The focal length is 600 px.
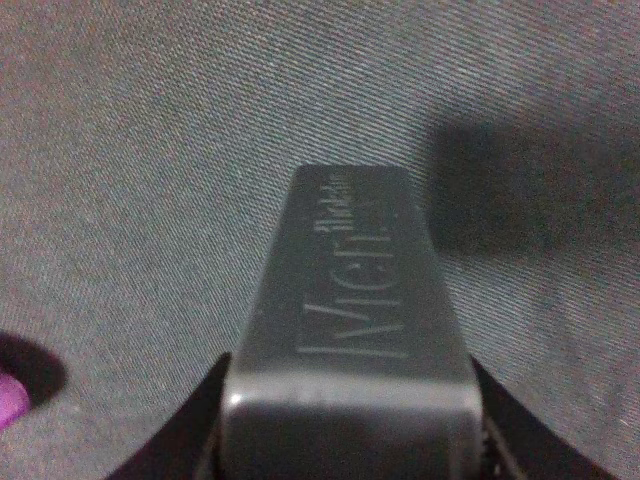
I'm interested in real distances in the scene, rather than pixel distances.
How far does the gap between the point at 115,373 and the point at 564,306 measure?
0.662 ft

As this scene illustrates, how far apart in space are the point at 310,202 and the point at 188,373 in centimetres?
15.7

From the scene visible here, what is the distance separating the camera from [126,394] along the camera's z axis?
0.928ft

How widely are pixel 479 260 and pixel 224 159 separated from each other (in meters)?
0.113

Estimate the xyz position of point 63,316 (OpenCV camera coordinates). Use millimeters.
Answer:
(-113, 32, 269)

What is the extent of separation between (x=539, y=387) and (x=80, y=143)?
0.223 m

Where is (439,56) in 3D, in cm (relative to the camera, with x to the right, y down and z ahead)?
(4.5, -6.9, 22.4)

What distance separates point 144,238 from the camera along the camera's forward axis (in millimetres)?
255

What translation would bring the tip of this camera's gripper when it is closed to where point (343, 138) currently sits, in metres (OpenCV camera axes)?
(0.005, -0.072, 0.117)

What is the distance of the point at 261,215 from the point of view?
0.249 meters

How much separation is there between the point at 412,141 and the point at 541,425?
0.497 ft

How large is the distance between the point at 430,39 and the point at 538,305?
120mm

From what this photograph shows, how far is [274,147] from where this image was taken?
0.783ft

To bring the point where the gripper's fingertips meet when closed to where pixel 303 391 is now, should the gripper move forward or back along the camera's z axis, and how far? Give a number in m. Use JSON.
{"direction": "back", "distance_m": 0.030}

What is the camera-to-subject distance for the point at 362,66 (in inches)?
8.91

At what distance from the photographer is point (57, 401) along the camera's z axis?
28.6cm

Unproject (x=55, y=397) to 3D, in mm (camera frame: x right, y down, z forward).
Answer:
(-123, 72, 285)

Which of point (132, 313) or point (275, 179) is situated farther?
point (132, 313)

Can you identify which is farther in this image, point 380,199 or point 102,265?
point 102,265

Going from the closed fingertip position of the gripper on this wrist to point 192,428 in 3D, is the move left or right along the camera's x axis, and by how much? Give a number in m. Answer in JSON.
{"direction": "left", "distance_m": 0.025}

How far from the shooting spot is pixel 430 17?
21.9cm

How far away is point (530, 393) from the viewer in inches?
10.82

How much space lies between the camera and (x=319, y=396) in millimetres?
90

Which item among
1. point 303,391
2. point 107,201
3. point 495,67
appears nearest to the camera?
point 303,391

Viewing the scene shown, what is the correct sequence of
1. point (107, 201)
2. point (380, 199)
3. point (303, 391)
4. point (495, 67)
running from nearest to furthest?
1. point (303, 391)
2. point (380, 199)
3. point (495, 67)
4. point (107, 201)

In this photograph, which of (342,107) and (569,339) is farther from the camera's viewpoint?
(569,339)

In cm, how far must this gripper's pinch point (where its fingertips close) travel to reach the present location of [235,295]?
14.9
